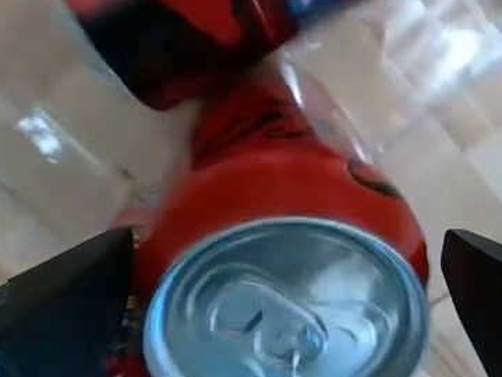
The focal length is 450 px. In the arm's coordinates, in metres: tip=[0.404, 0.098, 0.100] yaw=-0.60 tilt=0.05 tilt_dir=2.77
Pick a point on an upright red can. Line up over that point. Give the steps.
Upright red can: at (280, 288)
Going straight down, the gripper lands at: (289, 247)
Gap right in the image: about -0.003 m
Gap up in the image: about 0.004 m
Image right, in the arm's axes = (cos(yaw), sin(yaw)) = (cos(-0.60), sin(-0.60)) = (0.825, -0.565)
Image up, in the arm's axes = (-sin(yaw), cos(yaw)) = (0.565, 0.825)
Move = gap right * image right + gap up * image up = -0.003 * (0.825, -0.565) + 0.004 * (0.565, 0.825) = (0.000, 0.005) m
New position = tip + move = (0.404, 0.098) + (0.000, 0.005) = (0.404, 0.103) m
Distance to move = sqrt(0.000^2 + 0.005^2) = 0.005 m
Lined up before the move (within 0.02 m)? 0.005 < 0.02, so yes
